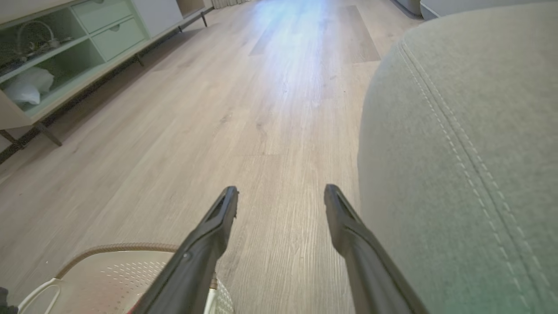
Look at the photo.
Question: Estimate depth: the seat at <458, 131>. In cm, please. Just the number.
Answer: 13.2

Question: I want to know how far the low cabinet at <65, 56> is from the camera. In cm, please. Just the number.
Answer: 114.6

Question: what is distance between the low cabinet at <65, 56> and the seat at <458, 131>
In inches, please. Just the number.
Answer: 68.4

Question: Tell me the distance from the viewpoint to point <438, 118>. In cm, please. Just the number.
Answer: 15.0

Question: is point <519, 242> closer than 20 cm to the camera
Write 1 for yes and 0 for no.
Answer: 1

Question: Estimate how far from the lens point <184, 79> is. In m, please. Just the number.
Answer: 1.258

